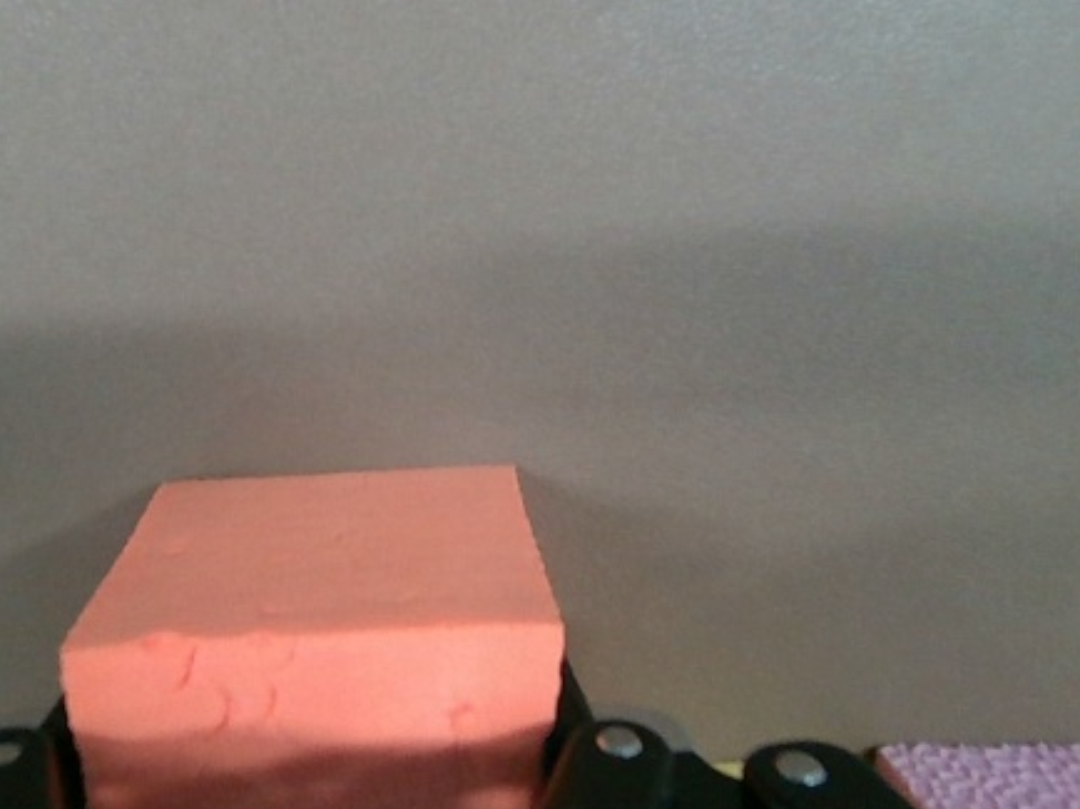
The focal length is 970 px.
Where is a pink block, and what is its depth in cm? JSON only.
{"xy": [312, 660], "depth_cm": 11.5}
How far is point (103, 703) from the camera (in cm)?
11.5
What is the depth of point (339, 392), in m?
0.168
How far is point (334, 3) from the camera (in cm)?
15.9
